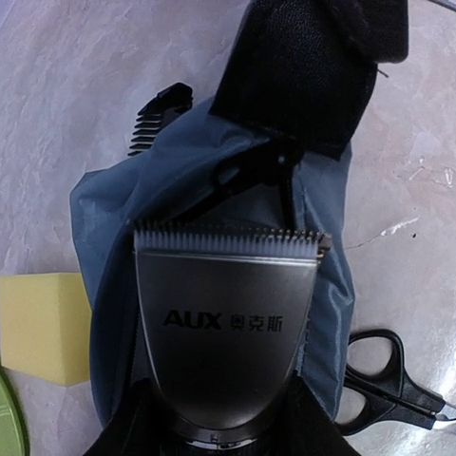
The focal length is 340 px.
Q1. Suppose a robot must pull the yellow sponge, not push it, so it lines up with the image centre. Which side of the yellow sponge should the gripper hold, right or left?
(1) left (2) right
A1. 2

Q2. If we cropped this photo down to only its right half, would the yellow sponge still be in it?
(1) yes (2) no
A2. 2

